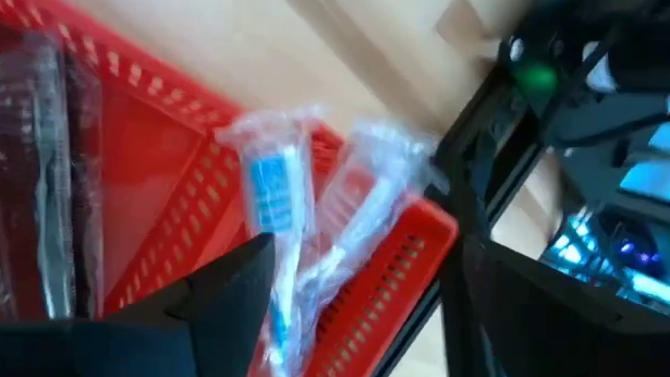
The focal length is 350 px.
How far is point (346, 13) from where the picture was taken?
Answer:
7.1in.
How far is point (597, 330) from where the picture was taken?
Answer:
2.3in.
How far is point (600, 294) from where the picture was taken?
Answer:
2.7in.
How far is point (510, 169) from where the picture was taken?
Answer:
9.8in.
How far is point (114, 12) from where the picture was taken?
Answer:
5.5in.
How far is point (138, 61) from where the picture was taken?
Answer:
4.2in.
